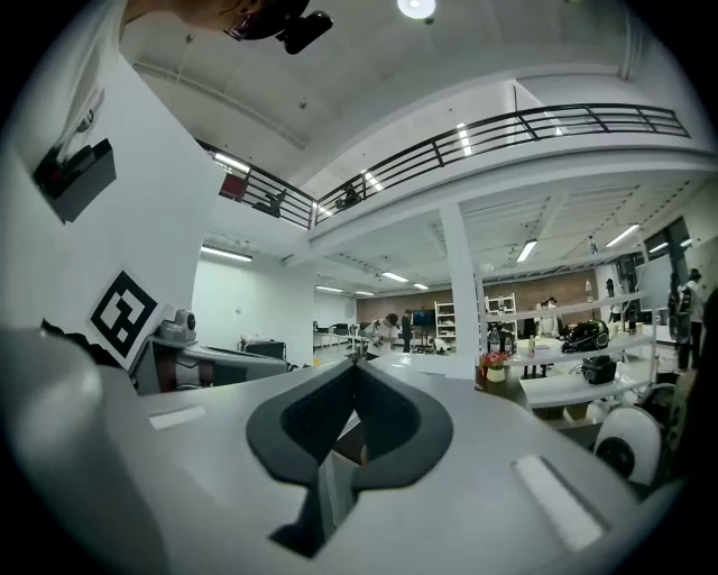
1. Estimate the camera's range to the surface at (461, 179). Use m. A rough figure will do.
About 1.5 meters from the camera.
2. Checking: how far is the surface at (281, 334) from the surface at (294, 242), in m? A rough figure will do.
It comes to 2.1 meters.
3. Depth reading at the surface at (386, 224), in m? A rough figure will do.
I'd say 2.0 meters.
4. Tell me which of the surface at (294, 242) and the surface at (300, 344) is more distant from the lens.
The surface at (300, 344) is further.
